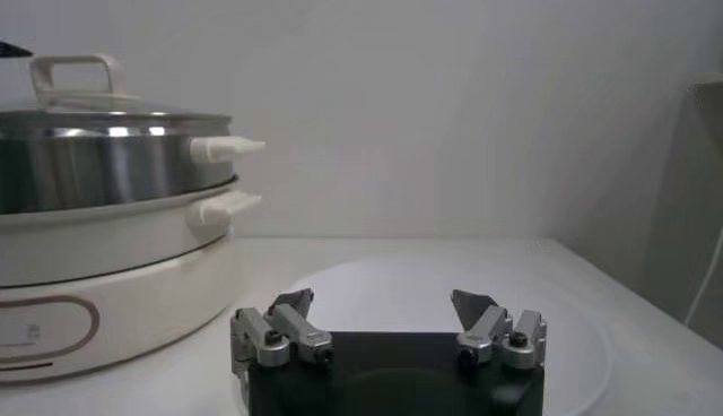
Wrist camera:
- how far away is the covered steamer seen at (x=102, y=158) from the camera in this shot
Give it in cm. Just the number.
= 29.3
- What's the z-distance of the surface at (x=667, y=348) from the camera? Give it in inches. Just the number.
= 14.0
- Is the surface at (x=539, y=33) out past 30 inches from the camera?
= no
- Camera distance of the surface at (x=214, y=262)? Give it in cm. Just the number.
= 39.5
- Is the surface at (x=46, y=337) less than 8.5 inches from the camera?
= no
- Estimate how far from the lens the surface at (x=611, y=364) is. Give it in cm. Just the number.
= 27.3
